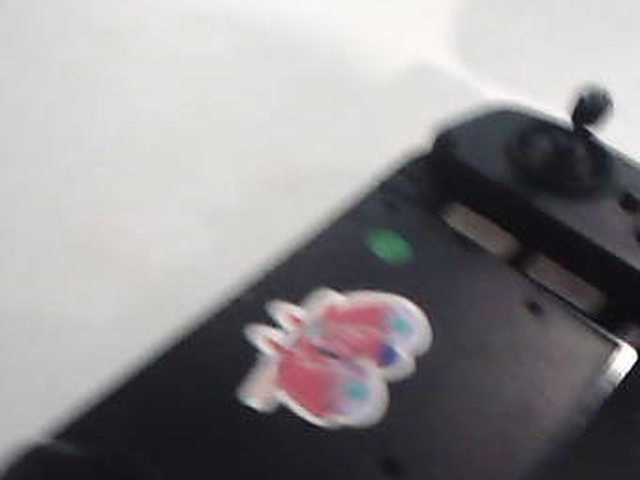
range to pixel column 413, row 349 = 20.1 cm
pixel column 162, row 109 camera range = 26.7 cm
camera range to pixel column 45, row 407 = 19.2 cm
pixel column 188, row 115 z-depth = 26.9 cm
measured depth of pixel column 36, row 27 = 27.2 cm
